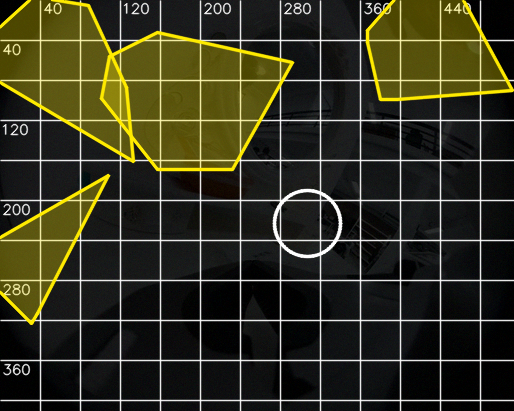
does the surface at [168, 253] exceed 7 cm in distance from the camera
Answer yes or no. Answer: yes
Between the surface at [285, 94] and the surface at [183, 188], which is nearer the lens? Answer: Pretty sure it's the surface at [183, 188].
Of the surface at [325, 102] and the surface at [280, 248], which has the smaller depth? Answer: The nearer one is the surface at [280, 248].
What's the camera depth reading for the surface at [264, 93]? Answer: Maybe 418.6 cm.
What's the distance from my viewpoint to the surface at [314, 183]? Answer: The surface at [314, 183] sits about 51.5 cm away.
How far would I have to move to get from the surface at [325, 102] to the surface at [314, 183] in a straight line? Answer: About 442.0 cm.
